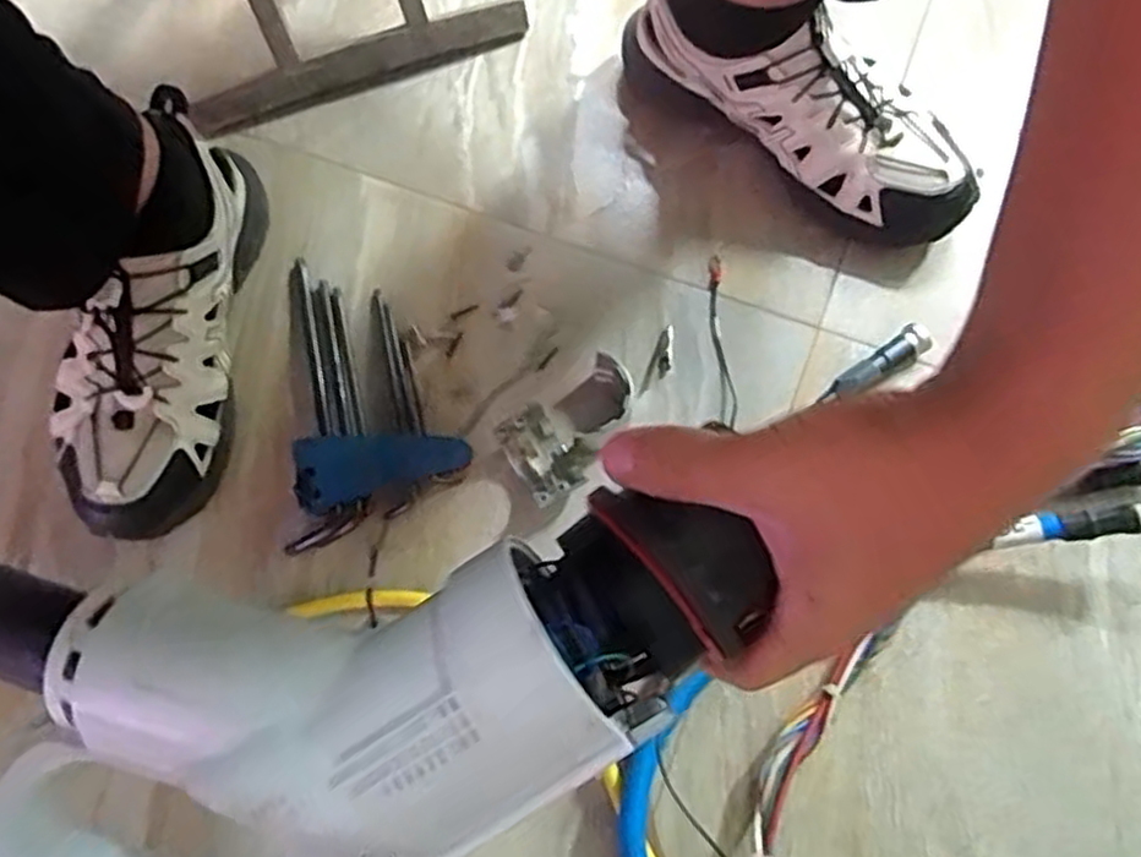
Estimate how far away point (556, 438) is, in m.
0.527
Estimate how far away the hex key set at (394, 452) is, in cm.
55.8
